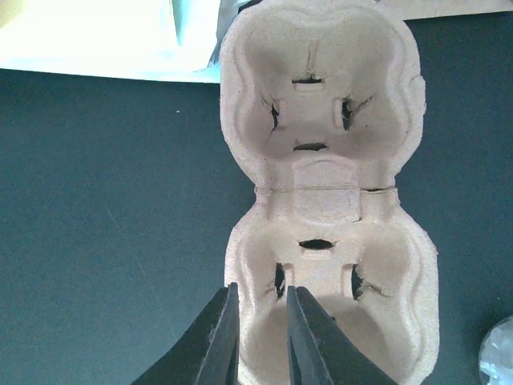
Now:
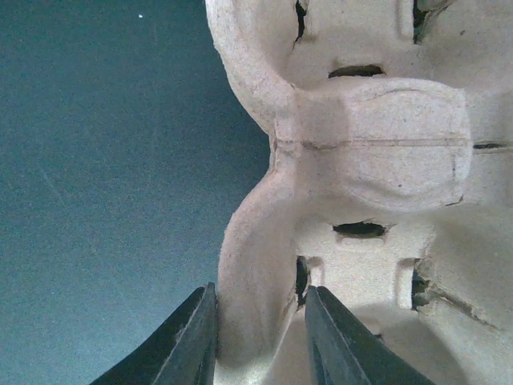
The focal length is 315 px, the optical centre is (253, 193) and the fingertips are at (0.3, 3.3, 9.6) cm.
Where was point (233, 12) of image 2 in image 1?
[234, 124]
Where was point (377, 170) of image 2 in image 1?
[309, 202]
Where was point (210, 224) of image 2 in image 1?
[220, 246]
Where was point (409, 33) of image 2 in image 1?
[340, 124]
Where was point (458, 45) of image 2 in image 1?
[365, 132]
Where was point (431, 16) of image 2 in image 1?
[353, 114]
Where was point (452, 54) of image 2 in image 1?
[364, 137]
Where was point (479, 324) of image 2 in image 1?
[384, 298]
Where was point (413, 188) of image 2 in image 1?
[329, 212]
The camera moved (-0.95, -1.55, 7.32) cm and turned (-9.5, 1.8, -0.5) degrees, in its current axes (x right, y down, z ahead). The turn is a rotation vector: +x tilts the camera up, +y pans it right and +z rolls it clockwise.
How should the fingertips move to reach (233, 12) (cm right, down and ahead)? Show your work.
Match in image 1: (234, 124)
Lens distortion: small
With the camera's turn undone = (234, 124) rotated by (9.5, -1.8, 0.5) degrees = (224, 66)
Shift in y = 66 − 12 = 54 px
Pixels from centre = 66 − 193 = -127 px
Depth = (focal length × move down − pixels from centre × move ahead) ÷ shift = (315 × (-1.55) − (-127) × 7.32) ÷ 54 = (-488.25 − (-929.64)) ÷ 54 = 441.39 ÷ 54 = 8.2 cm
Right of the camera = (x − centre x) × depth ÷ focal length = (233 − 253) × 8.2 ÷ 315 = -0.5 cm
Down from the camera = (y − centre y) × depth ÷ focal length = (12 − 193) × 8.2 ÷ 315 = -4.7 cm
From the fingertips = (right, down, depth) − fingertips = (-0.5, -4.7, 8.2) − (0.3, 3.3, 9.6) = (-0.8, -8.0, -1.4) cm
If I closed now, would that point be between the fingertips? no
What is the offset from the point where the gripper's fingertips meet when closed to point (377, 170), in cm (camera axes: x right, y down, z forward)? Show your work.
Match in image 1: (309, 202)
Lens distortion: small
With the camera's turn undone = (309, 202) rotated by (9.5, -1.8, 0.5) degrees = (299, 150)
Shift in x = 299 − 377 = -78 px
Pixels from centre = 299 − 253 = 46 px
Depth = (focal length × move right − pixels from centre × move ahead) ÷ shift = (315 × (-0.95) − 46 × 7.32) ÷ (-78) = (-299.25 − 336.72) ÷ (-78) = -635.97 ÷ (-78) = 8.2 cm
Right of the camera = (x − centre x) × depth ÷ focal length = (377 − 253) × 8.2 ÷ 315 = 3.2 cm
Down from the camera = (y − centre y) × depth ÷ focal length = (170 − 193) × 8.2 ÷ 315 = -0.6 cm
From the fingertips = (right, down, depth) − fingertips = (3.2, -0.6, 8.2) − (0.3, 3.3, 9.6) = (2.9, -3.9, -1.4) cm
If I closed now, would that point be between the fingertips? no
